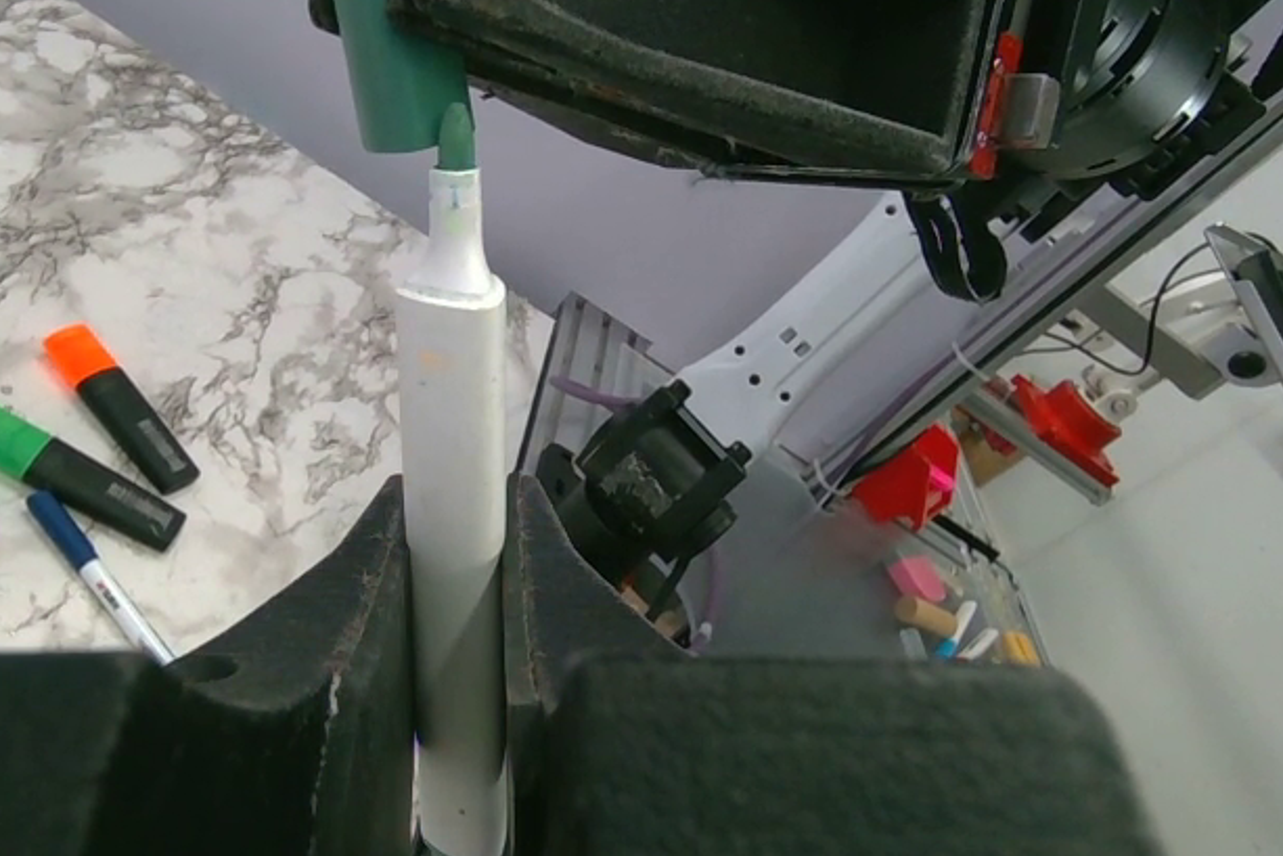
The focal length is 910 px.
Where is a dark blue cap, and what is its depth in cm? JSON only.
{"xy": [47, 507], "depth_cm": 40.9}
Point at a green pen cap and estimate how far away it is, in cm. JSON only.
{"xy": [3, 442], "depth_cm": 41.3}
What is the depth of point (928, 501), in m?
0.858
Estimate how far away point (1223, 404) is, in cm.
259.0
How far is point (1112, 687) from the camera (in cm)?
244.0
